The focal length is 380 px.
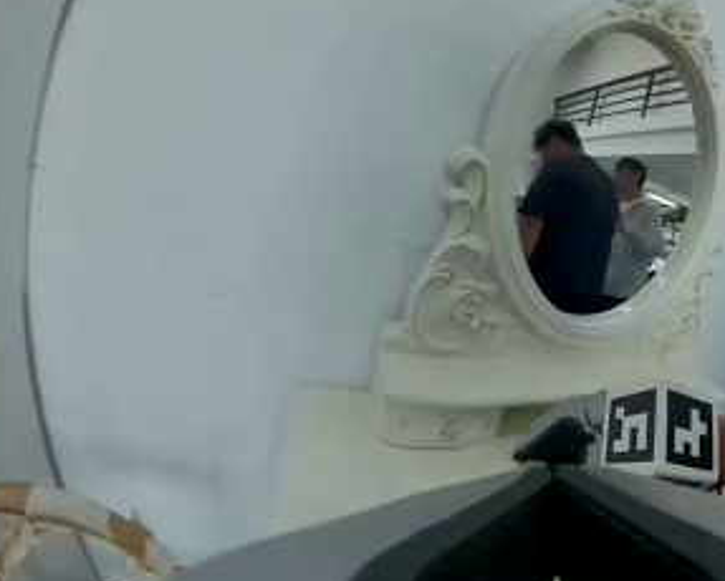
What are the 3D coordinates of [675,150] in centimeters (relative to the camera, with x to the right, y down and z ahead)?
(64.9, -32.6, 60.6)

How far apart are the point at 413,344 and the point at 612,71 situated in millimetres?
631

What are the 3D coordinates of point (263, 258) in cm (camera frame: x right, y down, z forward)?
(-15.8, -4.9, 65.4)

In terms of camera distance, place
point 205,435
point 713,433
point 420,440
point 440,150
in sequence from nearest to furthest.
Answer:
1. point 713,433
2. point 420,440
3. point 440,150
4. point 205,435

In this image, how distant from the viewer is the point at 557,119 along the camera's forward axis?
0.58m

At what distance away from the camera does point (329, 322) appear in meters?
0.68

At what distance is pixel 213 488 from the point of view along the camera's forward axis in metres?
0.76

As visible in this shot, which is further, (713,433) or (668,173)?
(668,173)

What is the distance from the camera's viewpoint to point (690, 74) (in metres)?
0.52

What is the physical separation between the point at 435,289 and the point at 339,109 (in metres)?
0.32

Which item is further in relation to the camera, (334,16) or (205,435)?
(205,435)

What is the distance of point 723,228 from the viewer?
63.7 centimetres

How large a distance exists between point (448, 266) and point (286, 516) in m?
0.41

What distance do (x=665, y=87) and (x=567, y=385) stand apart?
0.67 m

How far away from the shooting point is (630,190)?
2.071 feet

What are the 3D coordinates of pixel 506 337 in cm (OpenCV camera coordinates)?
(24.7, 8.5, 64.1)

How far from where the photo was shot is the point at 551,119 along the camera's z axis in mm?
575

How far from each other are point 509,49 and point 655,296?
0.61 meters

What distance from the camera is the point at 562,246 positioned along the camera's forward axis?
64.7 centimetres

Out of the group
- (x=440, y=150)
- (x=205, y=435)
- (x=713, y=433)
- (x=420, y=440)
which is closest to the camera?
(x=713, y=433)

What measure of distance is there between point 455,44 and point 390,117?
0.17 metres

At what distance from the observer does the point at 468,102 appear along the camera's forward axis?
1.920 ft
